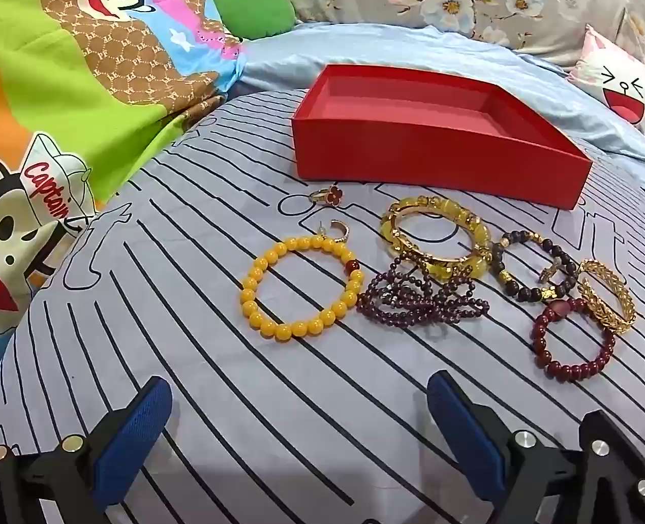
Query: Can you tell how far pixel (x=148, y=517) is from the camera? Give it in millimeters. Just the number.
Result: 77
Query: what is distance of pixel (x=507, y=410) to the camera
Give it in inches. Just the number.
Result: 4.3
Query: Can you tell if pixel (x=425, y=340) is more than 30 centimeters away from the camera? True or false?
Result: false
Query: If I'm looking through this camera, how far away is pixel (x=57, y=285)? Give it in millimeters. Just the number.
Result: 161
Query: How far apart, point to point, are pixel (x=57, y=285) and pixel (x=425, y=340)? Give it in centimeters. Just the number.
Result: 23.5
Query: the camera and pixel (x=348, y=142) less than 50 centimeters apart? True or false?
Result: true
